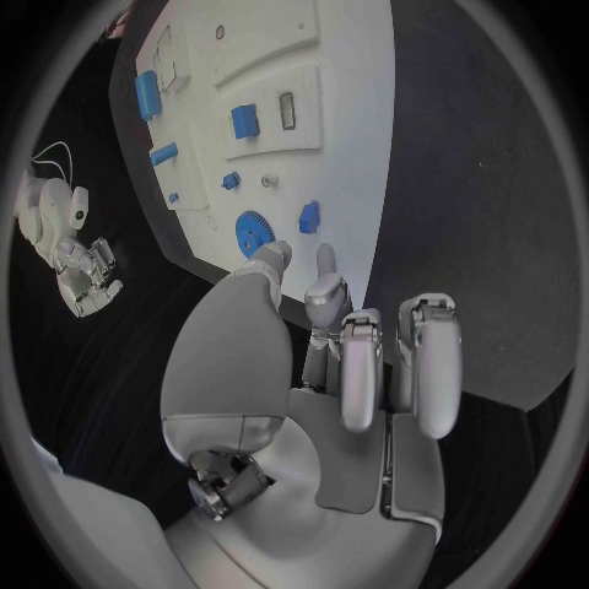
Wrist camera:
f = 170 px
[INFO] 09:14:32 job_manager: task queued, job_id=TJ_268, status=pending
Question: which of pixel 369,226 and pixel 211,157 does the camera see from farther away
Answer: pixel 211,157

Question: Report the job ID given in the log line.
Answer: TJ_268

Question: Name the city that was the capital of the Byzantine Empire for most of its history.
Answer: Constantinople was the capital of the Byzantine Empire for most of its history.

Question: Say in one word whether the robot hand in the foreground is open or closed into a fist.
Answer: Open

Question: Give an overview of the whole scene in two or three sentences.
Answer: A wide-angle view with a dark circular border shows a large robot hand in front of a white work surface. Blue parts of various shapes, including a toothed gear, sit on the surface among white plates, some with holes in them. A second robot hand with a white arm is visible at the left against a dark background.

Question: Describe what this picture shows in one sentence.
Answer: A silver and grey robot hand reaches toward blue parts, including a gear, on a white surface, with another robot hand off to the left.

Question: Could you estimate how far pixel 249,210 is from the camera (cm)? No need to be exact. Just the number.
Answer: 20

